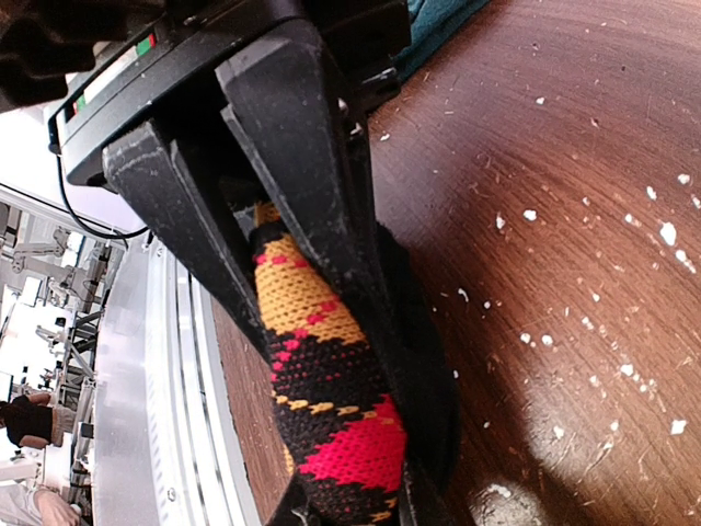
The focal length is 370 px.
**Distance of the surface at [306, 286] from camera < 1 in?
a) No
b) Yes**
a) No

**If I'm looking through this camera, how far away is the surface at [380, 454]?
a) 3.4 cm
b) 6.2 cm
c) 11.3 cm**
b) 6.2 cm

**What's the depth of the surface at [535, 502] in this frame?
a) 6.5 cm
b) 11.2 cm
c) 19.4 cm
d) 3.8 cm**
a) 6.5 cm

